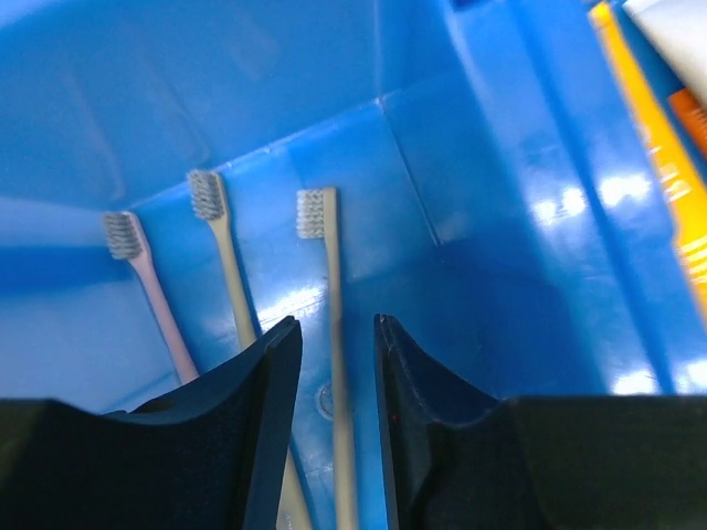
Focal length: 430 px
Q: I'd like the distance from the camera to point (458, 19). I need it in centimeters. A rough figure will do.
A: around 7 centimeters
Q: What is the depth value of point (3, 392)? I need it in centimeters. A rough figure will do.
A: around 11 centimeters
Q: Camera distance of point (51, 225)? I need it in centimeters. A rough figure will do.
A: around 15 centimeters
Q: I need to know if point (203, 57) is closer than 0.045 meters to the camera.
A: no
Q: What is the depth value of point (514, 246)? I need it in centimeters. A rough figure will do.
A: around 8 centimeters
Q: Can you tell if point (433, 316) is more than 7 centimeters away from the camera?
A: yes
